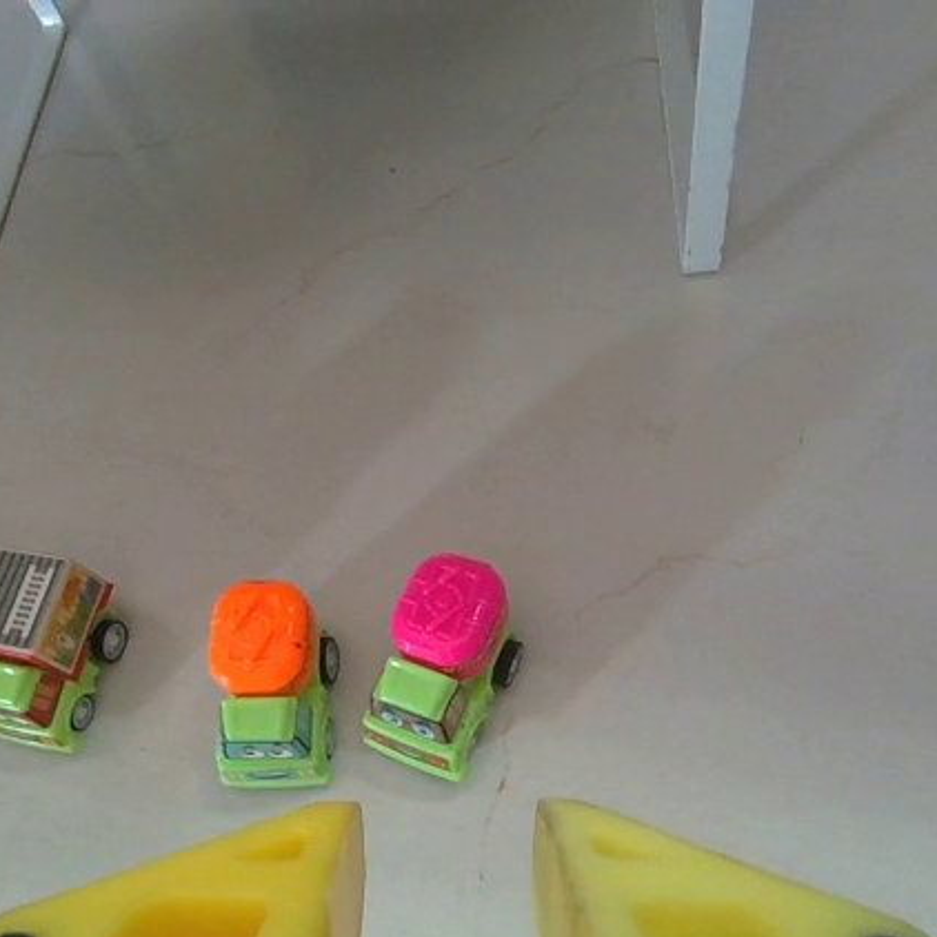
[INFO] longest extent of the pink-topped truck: 0.054 metres
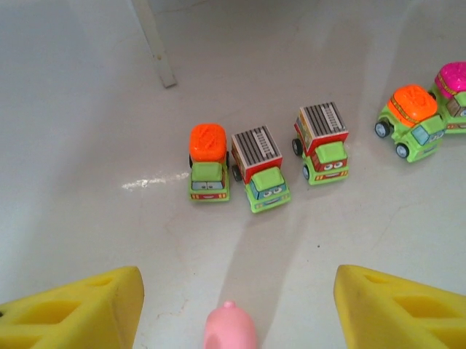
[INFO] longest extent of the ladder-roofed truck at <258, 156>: 0.056 metres
